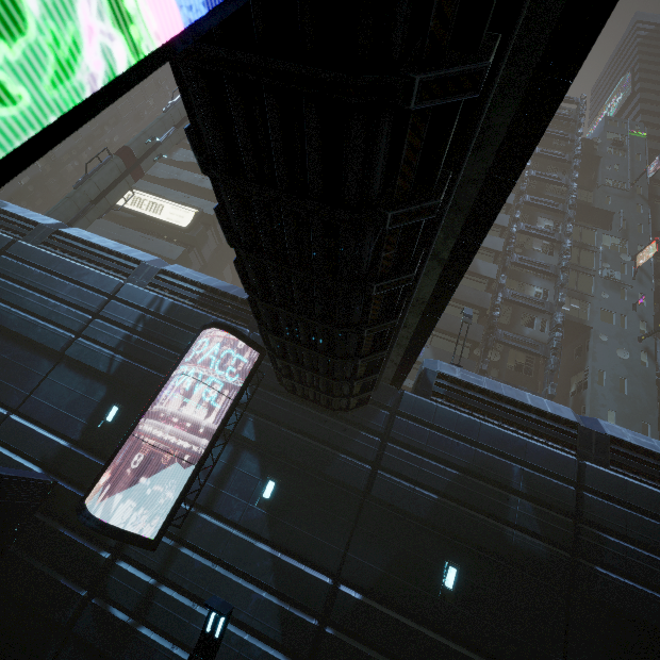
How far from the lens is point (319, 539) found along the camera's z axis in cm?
999

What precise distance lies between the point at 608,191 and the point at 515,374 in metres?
24.5

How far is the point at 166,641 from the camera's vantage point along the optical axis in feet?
28.7

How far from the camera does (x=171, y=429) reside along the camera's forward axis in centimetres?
1147

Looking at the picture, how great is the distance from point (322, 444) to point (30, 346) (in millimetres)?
11693

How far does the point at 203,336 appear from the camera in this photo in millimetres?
13169

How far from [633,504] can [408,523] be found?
6830mm

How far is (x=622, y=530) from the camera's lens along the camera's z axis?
997 cm

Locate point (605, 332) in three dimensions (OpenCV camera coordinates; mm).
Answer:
(22191, 213, 27590)

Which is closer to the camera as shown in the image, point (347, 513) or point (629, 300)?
point (347, 513)

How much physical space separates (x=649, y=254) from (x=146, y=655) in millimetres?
43875

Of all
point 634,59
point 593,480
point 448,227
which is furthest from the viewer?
point 634,59

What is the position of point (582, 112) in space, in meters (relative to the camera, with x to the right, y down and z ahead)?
(28.80, -24.83, 38.88)

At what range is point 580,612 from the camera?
30.3ft

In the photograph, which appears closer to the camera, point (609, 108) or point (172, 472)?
point (172, 472)

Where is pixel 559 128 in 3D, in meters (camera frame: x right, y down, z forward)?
(27.68, -24.37, 41.19)

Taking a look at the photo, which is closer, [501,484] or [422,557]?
[422,557]

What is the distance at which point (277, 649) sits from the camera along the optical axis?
8763 mm

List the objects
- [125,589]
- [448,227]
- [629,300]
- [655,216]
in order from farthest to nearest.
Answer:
[655,216], [629,300], [125,589], [448,227]

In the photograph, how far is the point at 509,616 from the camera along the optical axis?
9.17m

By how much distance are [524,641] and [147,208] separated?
37.7 m

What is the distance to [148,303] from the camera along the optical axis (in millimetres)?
13632

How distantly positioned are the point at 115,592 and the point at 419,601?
8.24 m
